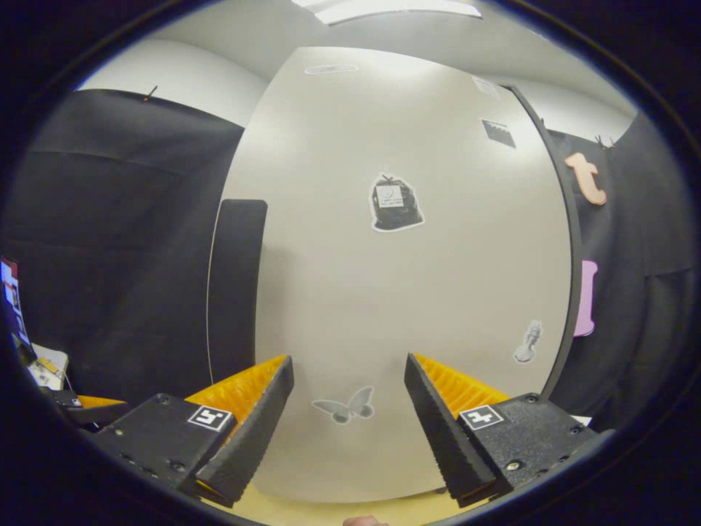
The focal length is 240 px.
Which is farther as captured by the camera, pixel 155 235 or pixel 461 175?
pixel 155 235

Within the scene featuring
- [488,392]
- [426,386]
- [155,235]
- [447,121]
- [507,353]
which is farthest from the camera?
[155,235]

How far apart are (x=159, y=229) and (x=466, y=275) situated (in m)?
1.120

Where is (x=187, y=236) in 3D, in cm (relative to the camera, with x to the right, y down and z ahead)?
(-66.2, -12.8, 77.8)

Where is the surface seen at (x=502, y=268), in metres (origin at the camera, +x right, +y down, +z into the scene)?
(0.149, 0.005, 0.196)

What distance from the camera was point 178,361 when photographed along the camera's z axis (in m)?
0.624

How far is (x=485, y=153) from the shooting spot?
221 millimetres

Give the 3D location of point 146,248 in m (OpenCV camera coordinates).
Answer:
(-0.903, -0.084, 0.740)

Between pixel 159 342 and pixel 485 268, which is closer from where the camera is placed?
pixel 485 268

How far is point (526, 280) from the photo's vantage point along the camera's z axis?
0.193m

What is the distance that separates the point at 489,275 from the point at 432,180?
0.120 m

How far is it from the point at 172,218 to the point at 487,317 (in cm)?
111.5

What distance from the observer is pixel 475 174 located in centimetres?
21.5

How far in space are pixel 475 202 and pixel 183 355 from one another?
3.201 feet

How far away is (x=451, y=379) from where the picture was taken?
10.6cm

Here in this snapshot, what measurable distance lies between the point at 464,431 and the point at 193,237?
1010 millimetres

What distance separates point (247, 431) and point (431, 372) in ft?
0.361

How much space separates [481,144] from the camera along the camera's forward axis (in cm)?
22.3

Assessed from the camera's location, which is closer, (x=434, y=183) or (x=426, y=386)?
(x=426, y=386)

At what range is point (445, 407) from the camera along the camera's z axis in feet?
0.268

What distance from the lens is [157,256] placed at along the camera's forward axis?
743mm

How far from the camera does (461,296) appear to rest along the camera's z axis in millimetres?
192

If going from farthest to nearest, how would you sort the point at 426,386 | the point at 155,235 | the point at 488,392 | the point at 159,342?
the point at 155,235 → the point at 159,342 → the point at 426,386 → the point at 488,392
